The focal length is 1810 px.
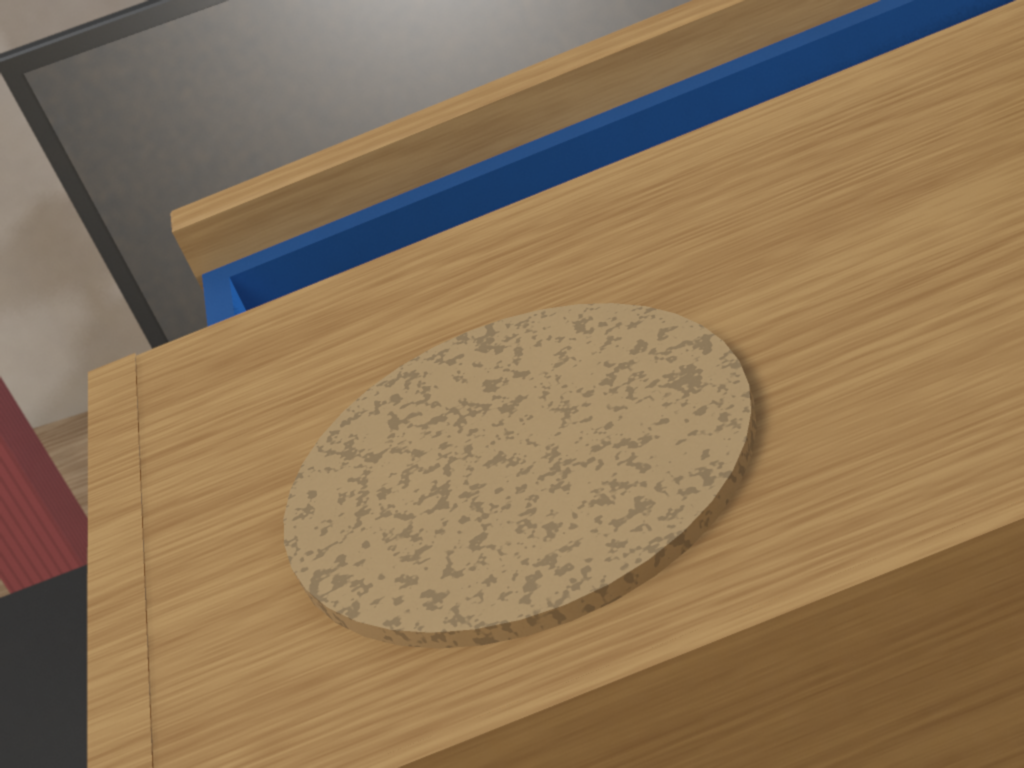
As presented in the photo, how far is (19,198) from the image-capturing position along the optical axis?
2.865 m

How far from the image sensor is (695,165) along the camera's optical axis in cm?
41.8

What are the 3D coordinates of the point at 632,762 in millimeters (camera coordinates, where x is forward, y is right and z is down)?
(306, 20, 64)

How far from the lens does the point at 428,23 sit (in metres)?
0.766

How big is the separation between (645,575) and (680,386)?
0.048 meters

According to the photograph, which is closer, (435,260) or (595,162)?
(435,260)

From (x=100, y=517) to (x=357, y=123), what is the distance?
431 mm

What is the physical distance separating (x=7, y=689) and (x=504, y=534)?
3.349ft

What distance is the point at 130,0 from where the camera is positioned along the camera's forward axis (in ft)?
8.815

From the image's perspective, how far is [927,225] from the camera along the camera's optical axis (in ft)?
1.210

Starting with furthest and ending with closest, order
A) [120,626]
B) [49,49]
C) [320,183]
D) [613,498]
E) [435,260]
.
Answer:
[49,49], [320,183], [435,260], [120,626], [613,498]

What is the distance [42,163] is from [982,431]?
2.670 meters

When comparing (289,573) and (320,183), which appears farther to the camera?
(320,183)

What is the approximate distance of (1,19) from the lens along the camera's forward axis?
2.694 metres

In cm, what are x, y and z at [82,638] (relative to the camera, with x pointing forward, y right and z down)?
(128.7, -30.5, 18.1)

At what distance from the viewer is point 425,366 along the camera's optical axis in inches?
15.00

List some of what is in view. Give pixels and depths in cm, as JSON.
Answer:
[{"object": "coaster", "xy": [520, 475], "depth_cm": 34.1}]

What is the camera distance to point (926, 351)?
337 millimetres
